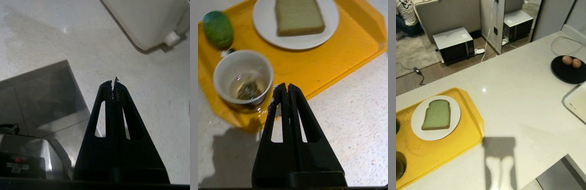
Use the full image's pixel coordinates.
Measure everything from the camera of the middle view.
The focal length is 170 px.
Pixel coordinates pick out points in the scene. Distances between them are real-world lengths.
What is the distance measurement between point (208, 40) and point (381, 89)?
1.339 ft

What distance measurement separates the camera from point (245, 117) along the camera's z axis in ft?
1.09

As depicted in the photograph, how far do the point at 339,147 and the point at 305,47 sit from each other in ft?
0.76

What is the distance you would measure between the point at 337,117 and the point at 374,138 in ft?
0.27

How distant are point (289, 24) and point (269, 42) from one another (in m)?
0.06

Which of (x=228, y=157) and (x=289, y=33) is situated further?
(x=289, y=33)

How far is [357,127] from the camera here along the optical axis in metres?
0.39

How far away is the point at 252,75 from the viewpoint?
345mm

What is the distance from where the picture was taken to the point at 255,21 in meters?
0.42

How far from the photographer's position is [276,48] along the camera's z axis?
41.9cm

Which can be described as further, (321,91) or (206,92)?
(321,91)

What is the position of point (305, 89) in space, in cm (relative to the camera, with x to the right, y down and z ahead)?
(2.6, -1.1, 38.5)

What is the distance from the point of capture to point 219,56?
0.39 meters

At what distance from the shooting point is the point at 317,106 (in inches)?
15.66

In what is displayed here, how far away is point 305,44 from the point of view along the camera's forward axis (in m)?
0.41

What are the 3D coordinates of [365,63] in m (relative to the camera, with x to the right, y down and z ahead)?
(0.162, -0.070, 0.413)

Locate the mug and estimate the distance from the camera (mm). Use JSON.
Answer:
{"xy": [243, 79], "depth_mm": 344}

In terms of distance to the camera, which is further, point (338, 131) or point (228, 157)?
point (338, 131)
